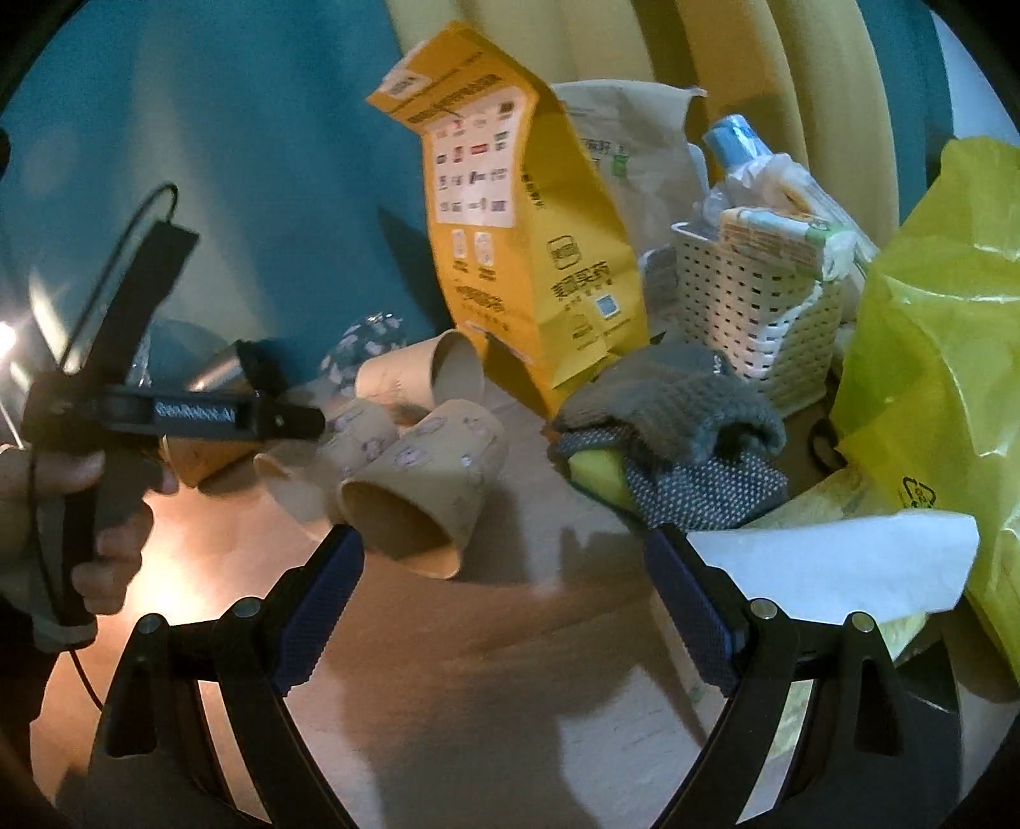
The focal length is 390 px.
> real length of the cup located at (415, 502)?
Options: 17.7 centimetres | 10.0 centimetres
10.0 centimetres
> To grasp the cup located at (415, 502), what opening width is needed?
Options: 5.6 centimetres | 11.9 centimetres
5.6 centimetres
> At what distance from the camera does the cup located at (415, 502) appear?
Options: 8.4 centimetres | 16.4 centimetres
16.4 centimetres
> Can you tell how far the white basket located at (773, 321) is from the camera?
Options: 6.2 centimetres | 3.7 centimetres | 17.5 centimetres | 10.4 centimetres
17.5 centimetres
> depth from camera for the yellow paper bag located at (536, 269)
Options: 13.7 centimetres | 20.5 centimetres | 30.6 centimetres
20.5 centimetres
